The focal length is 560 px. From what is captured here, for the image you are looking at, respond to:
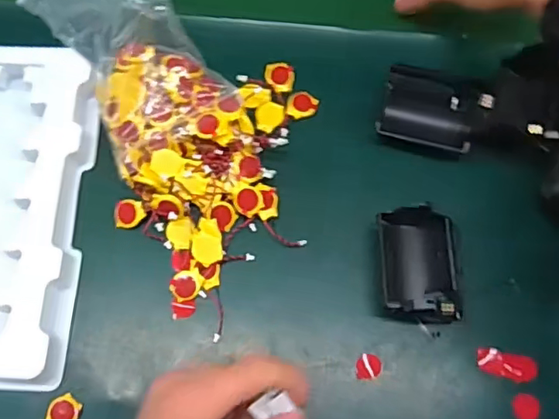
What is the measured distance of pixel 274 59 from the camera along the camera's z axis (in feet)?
1.42

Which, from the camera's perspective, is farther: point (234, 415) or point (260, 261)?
point (260, 261)

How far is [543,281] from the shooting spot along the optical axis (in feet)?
1.27

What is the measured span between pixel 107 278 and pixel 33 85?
0.16 meters

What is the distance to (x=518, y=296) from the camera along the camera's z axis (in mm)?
382

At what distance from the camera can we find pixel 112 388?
1.164ft

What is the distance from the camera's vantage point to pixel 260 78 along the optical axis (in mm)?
426

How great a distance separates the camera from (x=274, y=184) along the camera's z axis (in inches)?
15.68

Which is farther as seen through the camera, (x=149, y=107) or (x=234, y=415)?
(x=149, y=107)

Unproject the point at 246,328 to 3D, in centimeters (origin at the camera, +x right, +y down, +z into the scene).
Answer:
(-2.2, 8.0, 36.9)

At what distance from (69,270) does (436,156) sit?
0.27m

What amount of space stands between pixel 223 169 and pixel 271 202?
4.1cm

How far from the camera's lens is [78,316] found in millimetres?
368

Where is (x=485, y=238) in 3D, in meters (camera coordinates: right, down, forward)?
(0.139, 0.020, 0.387)

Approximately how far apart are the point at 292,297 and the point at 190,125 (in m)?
0.14

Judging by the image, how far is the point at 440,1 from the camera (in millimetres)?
412

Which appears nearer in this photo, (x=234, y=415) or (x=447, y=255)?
(x=234, y=415)

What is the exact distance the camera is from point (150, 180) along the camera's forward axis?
372mm

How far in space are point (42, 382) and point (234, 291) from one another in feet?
0.45

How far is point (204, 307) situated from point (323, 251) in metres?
0.09

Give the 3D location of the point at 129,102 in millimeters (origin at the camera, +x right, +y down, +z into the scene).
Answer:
(-102, -73, 378)
